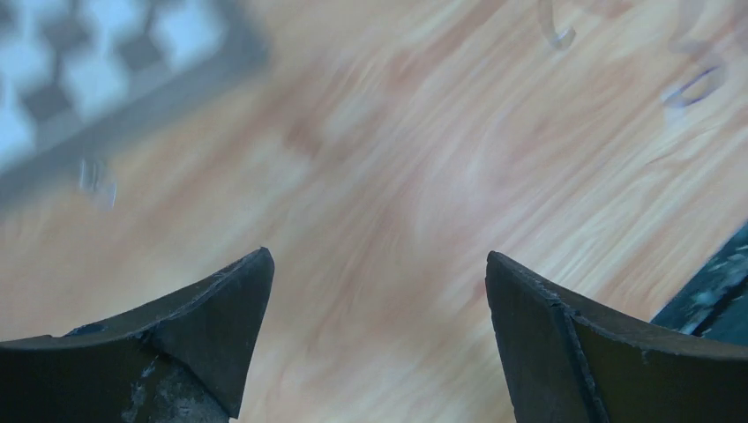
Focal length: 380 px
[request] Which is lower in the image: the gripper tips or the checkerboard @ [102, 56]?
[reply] the gripper tips
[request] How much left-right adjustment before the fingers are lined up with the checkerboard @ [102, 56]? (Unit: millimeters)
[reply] left by 168 mm
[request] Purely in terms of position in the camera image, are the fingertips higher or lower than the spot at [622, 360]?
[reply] higher
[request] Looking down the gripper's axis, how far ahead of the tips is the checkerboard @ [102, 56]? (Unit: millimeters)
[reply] 138 mm
